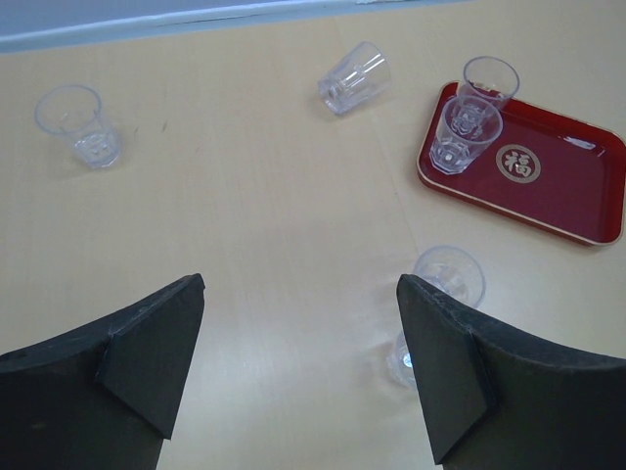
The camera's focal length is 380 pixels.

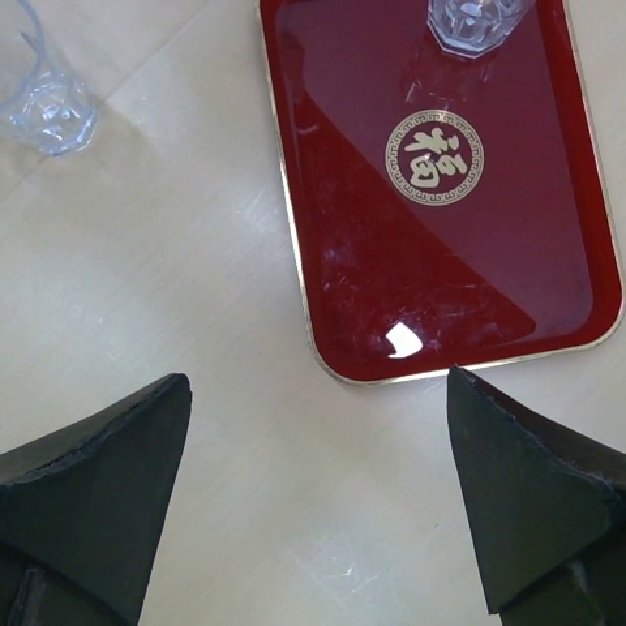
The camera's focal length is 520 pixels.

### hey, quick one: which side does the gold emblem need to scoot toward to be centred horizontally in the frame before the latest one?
left

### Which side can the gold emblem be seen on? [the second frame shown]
right

